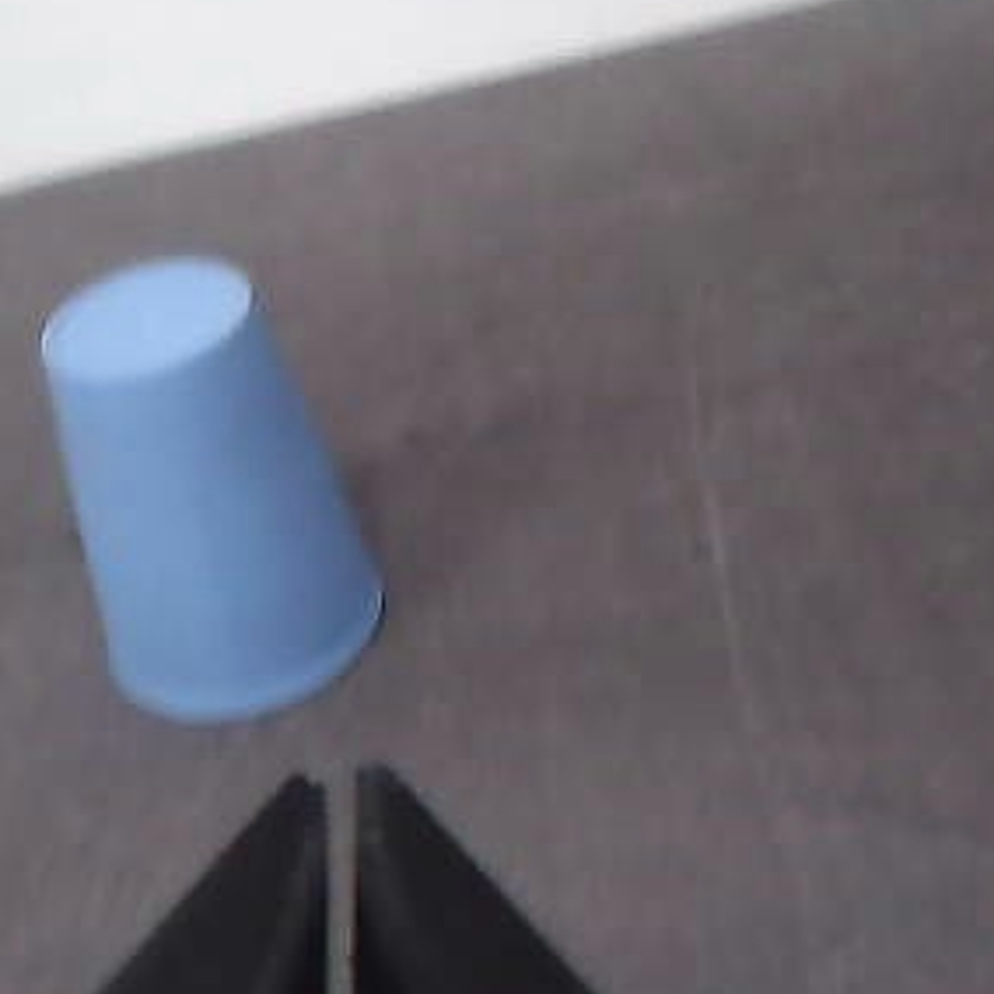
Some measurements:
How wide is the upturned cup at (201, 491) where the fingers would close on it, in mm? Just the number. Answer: 71
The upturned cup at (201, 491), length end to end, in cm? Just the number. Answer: 12.6
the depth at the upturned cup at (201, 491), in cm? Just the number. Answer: 40.2
